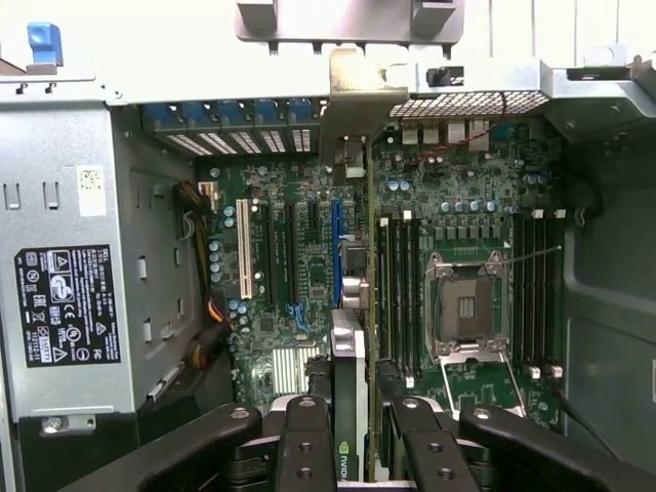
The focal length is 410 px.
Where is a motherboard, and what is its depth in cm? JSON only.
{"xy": [467, 228], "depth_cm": 36.1}
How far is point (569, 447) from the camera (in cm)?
8.7
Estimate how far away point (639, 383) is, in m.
0.289
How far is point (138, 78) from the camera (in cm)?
20.1
